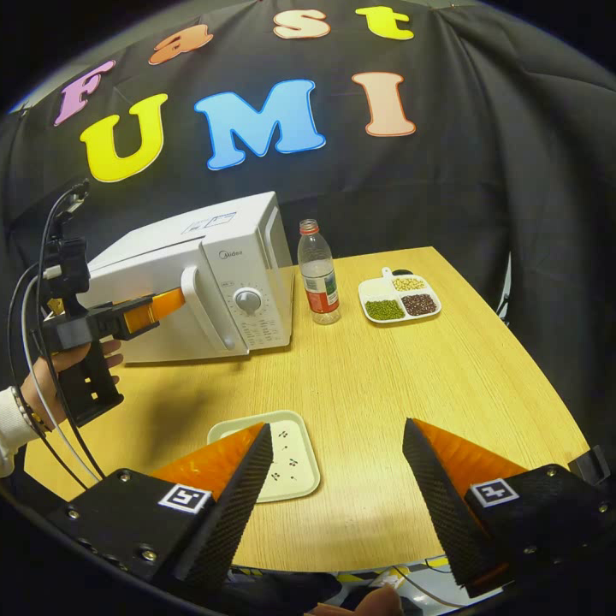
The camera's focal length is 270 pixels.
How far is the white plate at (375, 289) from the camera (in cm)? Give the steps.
Physical span ≈ 16.0 cm
Edge pixels: (359, 299), (432, 288)
Apparent span = √((432 - 359)² + (299 - 288)²) = 74 px
Distance from the camera = focal length · physical span / apparent span = 270 · 16.0 / 74 = 58.4 cm
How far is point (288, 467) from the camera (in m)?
0.312
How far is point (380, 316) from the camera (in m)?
0.524
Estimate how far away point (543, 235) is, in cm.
51.2
